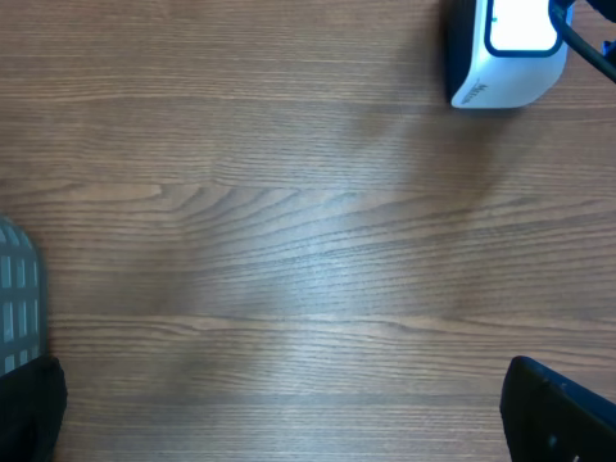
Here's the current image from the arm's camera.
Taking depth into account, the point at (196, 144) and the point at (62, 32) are 7.0 in apart.
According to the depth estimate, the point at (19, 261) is 11.9 in from the camera.
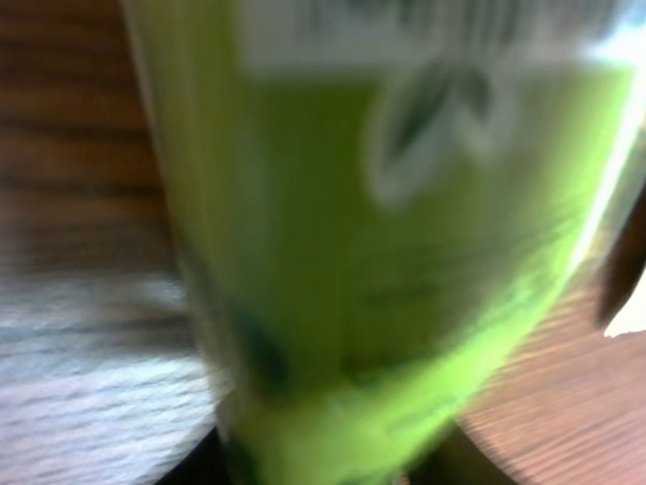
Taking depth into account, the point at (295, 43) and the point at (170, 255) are 1.9 in apart.
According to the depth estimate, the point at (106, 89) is 2.8 in from the camera.
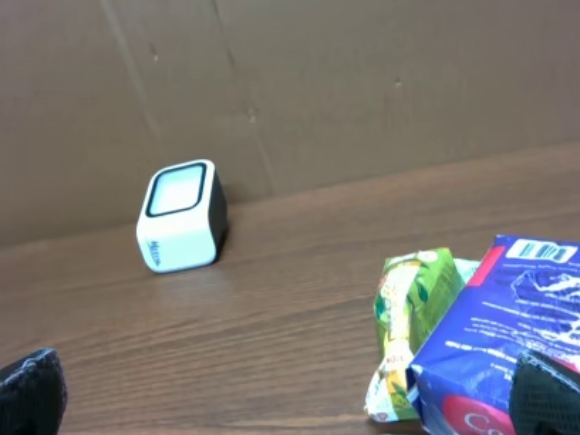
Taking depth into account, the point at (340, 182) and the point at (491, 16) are 10.7 in apart.
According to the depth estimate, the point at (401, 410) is 10.5 in from the camera.
